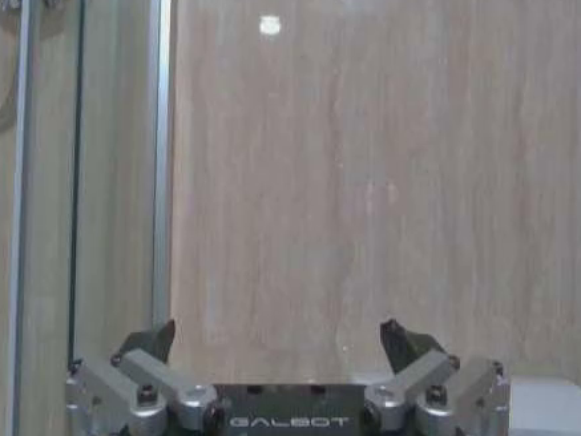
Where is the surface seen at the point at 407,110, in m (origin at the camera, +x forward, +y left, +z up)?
(0.935, -0.244, 0.169)

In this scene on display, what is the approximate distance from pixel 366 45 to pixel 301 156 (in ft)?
0.745

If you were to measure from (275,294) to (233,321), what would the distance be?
95 mm

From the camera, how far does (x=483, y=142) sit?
940 millimetres

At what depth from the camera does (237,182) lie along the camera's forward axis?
89.5 centimetres

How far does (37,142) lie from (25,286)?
0.391 ft

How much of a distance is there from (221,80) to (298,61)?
0.166m

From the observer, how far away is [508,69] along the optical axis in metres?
0.948

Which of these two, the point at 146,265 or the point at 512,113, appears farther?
the point at 512,113

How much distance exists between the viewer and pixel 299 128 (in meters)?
0.914

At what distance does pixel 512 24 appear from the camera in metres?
0.952

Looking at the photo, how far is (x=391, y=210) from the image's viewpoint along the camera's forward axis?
925mm

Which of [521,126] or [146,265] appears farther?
[521,126]

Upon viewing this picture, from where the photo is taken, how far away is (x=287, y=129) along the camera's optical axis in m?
0.911

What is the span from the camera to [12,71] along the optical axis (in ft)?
2.768

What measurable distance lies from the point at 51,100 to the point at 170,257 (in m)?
0.425

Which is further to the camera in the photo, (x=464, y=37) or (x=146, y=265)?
(x=464, y=37)

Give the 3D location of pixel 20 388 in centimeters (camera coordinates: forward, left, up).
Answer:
(44.0, 28.5, -13.5)

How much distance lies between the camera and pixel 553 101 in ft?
3.109

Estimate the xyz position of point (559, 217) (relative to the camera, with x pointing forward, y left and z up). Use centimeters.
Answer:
(93.4, -55.2, 0.1)

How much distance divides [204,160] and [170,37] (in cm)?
20.3
